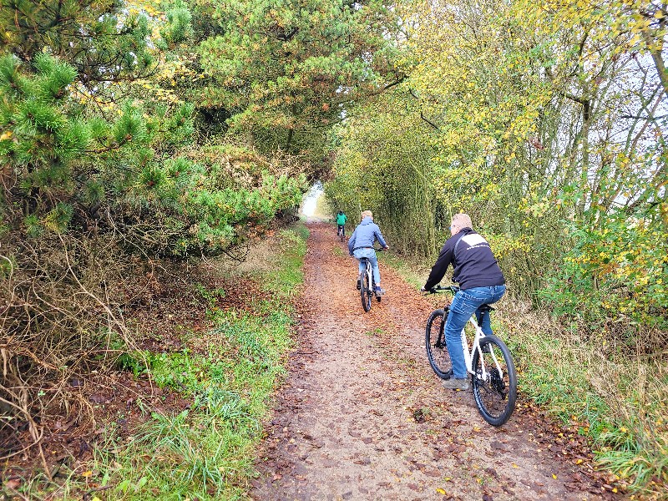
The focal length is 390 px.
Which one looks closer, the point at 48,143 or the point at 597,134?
the point at 48,143

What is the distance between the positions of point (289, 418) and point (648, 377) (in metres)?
4.17

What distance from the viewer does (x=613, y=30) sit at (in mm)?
3992

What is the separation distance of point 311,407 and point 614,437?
3132 mm

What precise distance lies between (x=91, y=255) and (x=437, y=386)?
4.67 meters

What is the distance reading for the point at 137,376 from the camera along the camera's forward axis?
182 inches

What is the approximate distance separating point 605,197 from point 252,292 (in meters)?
7.30

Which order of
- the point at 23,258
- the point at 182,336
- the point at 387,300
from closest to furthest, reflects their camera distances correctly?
the point at 23,258 < the point at 182,336 < the point at 387,300

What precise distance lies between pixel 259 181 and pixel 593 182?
638 centimetres

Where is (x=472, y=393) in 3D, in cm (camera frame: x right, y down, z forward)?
(178, 184, 504)

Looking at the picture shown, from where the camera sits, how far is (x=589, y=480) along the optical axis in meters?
3.34

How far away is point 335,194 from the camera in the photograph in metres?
34.2

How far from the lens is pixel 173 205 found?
5.69 m

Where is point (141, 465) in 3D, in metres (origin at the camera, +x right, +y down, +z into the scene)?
(-1.63, 1.82, 3.32)

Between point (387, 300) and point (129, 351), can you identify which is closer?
point (129, 351)

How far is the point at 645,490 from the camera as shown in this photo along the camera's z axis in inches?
120

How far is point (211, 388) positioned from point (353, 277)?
9.38m

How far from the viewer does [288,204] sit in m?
7.95

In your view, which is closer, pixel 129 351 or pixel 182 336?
pixel 129 351

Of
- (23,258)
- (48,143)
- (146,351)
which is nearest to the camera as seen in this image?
(48,143)

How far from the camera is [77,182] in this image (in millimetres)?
4148

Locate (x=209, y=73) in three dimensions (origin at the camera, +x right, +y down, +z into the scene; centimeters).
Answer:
(-371, -527, 1163)

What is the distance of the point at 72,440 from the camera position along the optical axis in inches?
137
